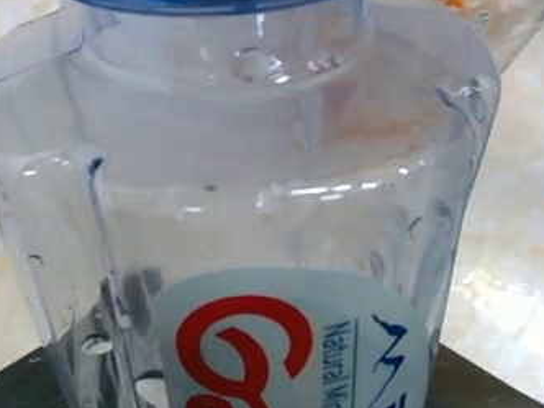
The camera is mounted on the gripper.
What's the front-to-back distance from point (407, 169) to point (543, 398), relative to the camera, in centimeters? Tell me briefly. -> Behind point (407, 169), at a greater camera distance, sits point (543, 398), by 29.3 centimetres.
